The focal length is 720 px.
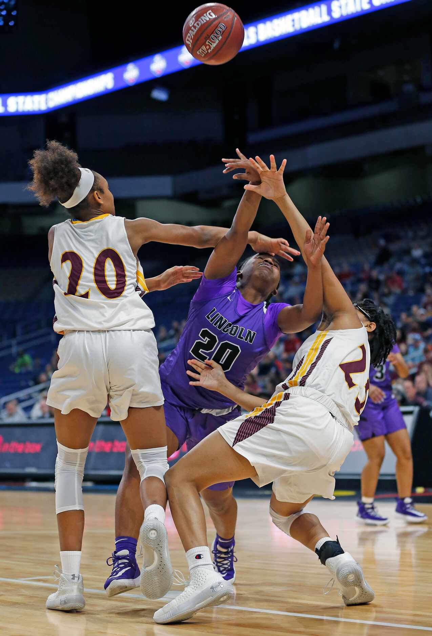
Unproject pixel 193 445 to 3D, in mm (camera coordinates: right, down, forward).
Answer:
(-142, 797, 4488)

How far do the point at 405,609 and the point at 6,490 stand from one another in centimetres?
983

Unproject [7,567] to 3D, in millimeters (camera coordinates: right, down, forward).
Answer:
(-1436, 1725, 4957)

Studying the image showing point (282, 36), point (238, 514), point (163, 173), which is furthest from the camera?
point (163, 173)

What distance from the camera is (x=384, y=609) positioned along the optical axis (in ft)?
11.7

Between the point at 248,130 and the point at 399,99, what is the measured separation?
5289mm

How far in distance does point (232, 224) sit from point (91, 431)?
1.40 m

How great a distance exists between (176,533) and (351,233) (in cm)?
1623

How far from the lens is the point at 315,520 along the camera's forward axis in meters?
3.89

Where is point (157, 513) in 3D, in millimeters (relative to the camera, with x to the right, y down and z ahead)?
(-272, 904, 3312)

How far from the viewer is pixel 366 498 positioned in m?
7.67

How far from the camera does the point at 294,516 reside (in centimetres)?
392

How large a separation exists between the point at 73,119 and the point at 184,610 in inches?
943

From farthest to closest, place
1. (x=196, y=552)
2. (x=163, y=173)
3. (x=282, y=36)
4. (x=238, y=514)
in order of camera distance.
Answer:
(x=163, y=173)
(x=282, y=36)
(x=238, y=514)
(x=196, y=552)

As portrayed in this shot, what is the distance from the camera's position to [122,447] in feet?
38.1

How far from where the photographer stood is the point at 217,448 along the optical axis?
11.3 ft

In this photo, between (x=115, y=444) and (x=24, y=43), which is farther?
(x=24, y=43)

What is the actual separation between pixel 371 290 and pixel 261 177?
45.0 ft

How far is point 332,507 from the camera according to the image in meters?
9.13

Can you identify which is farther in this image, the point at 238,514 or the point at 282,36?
the point at 282,36

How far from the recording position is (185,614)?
322cm

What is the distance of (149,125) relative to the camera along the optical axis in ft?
83.2
